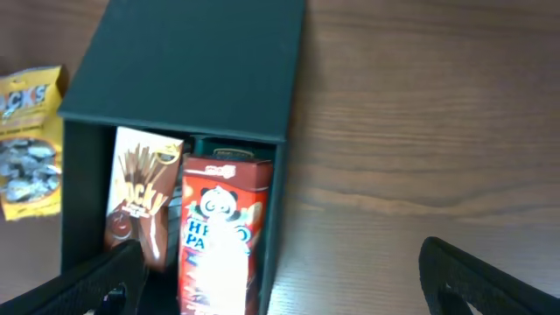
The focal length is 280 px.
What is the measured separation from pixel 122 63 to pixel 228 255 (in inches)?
7.85

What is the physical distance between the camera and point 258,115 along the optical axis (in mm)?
235

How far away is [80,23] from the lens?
0.319 m

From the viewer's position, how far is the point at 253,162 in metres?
0.230

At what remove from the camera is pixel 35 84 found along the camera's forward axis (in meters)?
0.315

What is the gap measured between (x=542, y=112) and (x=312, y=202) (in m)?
0.247

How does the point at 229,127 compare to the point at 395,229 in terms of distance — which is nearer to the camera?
the point at 229,127

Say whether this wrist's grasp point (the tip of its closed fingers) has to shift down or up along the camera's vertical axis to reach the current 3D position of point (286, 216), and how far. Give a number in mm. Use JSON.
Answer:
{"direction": "down", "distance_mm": 33}

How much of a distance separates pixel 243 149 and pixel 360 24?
0.174 m

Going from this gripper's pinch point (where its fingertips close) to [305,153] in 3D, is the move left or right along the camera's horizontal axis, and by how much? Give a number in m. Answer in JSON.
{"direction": "right", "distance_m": 0.031}

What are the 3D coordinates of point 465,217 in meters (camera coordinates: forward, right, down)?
(0.298, 0.199, 0.065)

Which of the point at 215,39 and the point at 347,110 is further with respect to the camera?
the point at 347,110

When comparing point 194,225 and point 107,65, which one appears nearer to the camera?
point 194,225

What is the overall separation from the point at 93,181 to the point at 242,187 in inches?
6.75

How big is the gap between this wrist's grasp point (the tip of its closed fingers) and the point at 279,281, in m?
0.256

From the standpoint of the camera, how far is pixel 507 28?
10.87 inches

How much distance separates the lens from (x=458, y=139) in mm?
291

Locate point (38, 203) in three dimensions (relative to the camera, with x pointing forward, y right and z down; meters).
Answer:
(0.320, -0.271, 0.054)

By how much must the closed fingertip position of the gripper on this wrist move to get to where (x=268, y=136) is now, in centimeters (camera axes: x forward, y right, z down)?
(13.3, -0.7, -5.1)

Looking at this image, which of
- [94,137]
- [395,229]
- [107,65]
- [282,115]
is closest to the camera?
[282,115]

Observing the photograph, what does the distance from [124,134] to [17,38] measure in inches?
7.33

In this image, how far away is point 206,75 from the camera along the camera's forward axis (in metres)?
0.253

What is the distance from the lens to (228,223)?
23.2cm

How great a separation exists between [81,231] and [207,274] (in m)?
0.143

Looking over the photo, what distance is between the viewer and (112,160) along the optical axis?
313mm

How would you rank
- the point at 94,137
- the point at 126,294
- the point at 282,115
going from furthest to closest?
1. the point at 94,137
2. the point at 282,115
3. the point at 126,294

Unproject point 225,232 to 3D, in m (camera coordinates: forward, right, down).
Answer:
(0.233, -0.043, 0.063)
